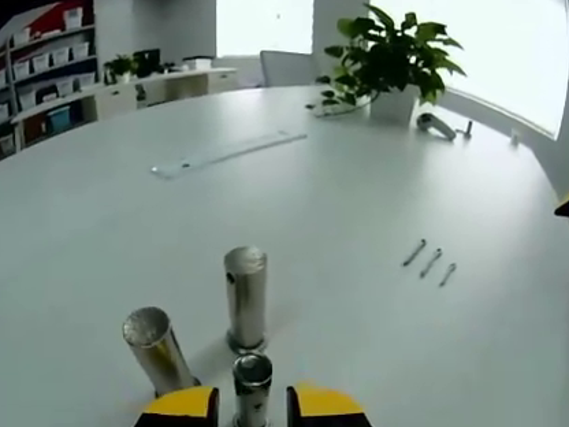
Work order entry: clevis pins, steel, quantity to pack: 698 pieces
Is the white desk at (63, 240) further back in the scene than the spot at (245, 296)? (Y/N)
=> Y
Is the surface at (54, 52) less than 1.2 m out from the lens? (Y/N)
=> N
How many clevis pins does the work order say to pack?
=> The work order says to pack 698 pieces.
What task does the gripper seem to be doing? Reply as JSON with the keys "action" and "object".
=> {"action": "grasping or positioning", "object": "metal cylindrical pin"}
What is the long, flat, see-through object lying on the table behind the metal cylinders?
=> It looks like a clear ruler or a similar transparent strip.
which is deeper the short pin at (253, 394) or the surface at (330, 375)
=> surface at (330, 375)
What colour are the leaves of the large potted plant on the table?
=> The leaves are green.
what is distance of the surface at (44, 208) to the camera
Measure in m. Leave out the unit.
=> 0.284
